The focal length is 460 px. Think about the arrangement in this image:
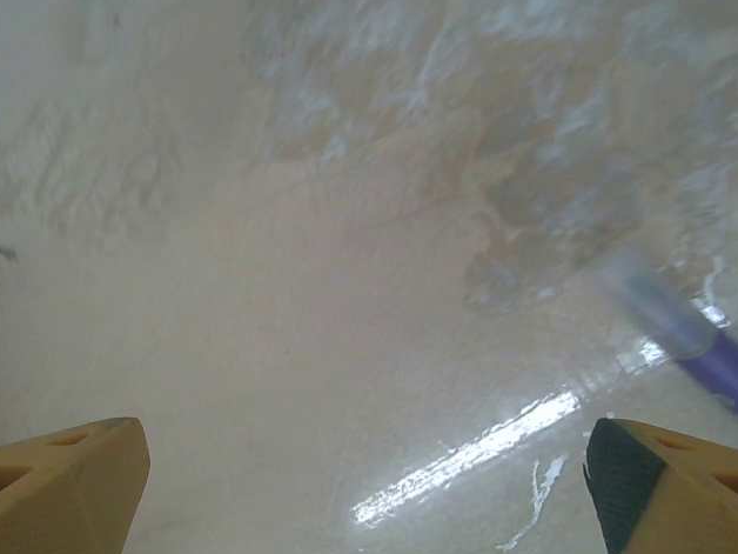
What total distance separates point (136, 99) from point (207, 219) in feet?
0.159

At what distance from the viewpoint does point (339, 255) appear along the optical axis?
158 mm

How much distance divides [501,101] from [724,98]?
0.186ft

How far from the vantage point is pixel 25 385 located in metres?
0.211

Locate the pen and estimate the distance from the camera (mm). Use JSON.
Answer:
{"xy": [685, 335], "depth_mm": 138}

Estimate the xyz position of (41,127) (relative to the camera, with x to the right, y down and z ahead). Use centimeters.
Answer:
(-12.5, -5.7, 17.4)

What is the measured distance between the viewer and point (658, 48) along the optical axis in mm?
122

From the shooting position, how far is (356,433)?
17.4cm

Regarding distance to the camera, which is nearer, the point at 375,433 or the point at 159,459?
the point at 375,433

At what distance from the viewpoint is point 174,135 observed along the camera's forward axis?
0.162 metres

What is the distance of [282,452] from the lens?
18.5 centimetres

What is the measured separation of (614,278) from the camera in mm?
139

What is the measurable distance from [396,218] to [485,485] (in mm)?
101

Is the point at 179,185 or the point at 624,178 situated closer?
the point at 624,178

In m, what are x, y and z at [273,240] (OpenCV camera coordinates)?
(-0.034, -0.013, 0.163)

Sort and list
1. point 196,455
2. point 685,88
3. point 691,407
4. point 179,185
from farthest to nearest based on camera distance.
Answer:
point 196,455 → point 179,185 → point 691,407 → point 685,88

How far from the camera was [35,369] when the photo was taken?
207mm

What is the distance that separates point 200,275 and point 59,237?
0.213 feet
